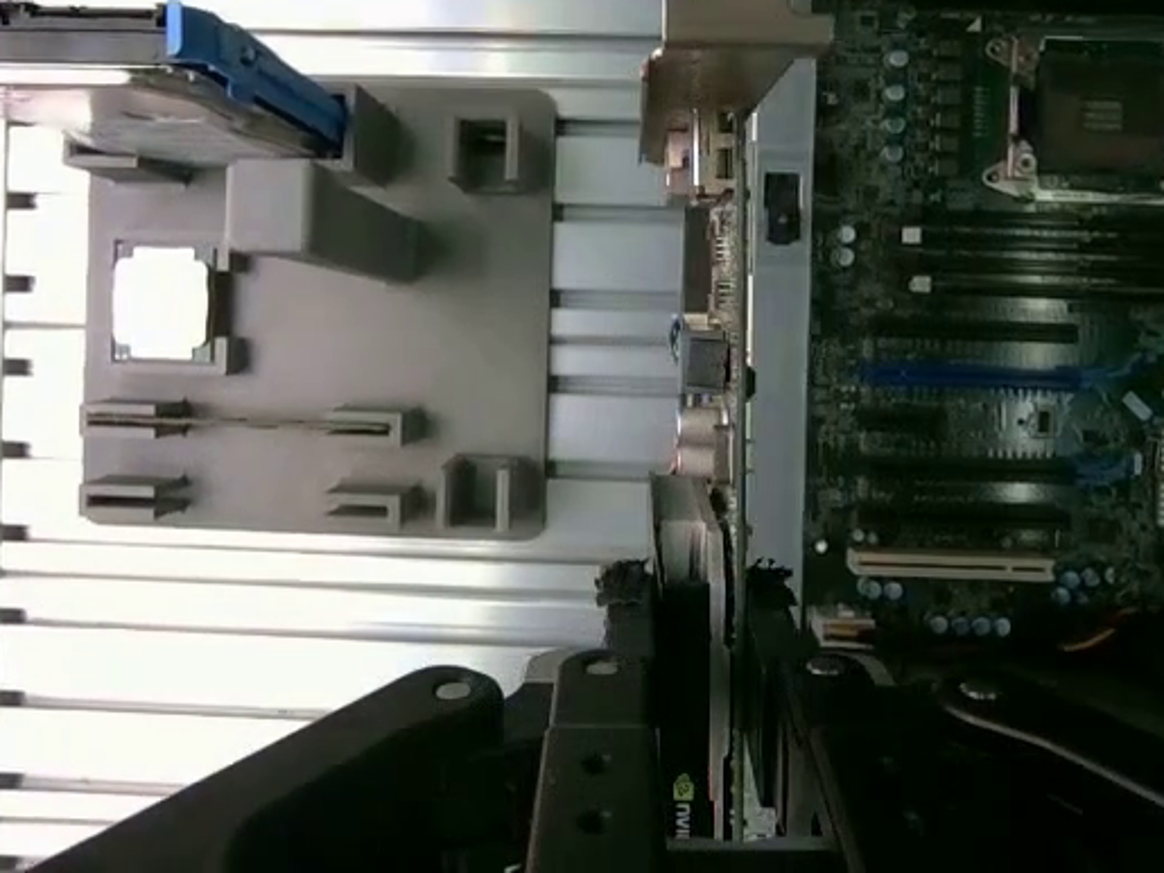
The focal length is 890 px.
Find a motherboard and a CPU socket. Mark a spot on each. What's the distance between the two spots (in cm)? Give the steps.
Motherboard: at (1092, 324), depth ≈ 38.3 cm
CPU socket: at (1104, 109), depth ≈ 38.1 cm
Offset in the image plane ≈ 9.3 cm
Depth offset = 38.3 - 38.1 = 0.2 cm
Total distance = √(offset in the image plane² + depth offset²) = √(9.3² + 0.2²) = 9.3 cm
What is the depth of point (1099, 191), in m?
0.382
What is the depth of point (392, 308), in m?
0.404
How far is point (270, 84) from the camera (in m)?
0.302
